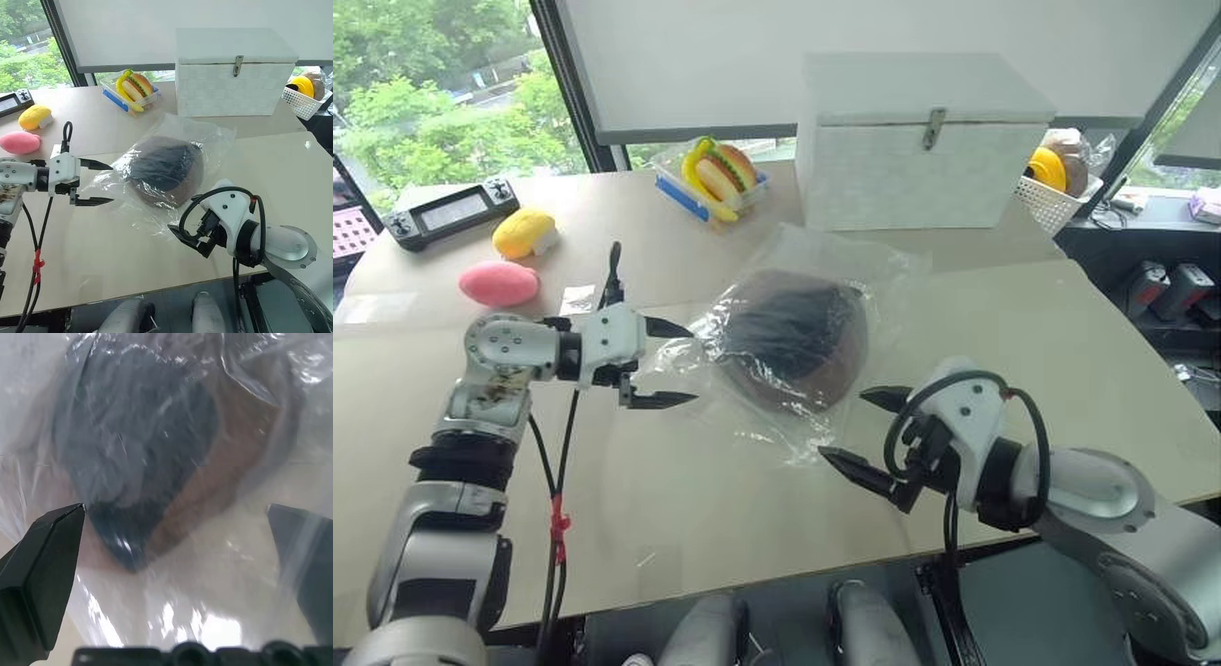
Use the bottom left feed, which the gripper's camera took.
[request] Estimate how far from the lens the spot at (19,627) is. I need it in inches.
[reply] 2.4 in
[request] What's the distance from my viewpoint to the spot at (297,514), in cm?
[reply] 9.2 cm
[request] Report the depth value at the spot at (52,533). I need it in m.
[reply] 0.073 m
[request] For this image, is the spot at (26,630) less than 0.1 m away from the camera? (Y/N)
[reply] Y
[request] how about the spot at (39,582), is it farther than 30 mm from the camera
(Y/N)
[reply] Y
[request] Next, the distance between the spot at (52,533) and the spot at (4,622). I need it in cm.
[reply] 2.4 cm
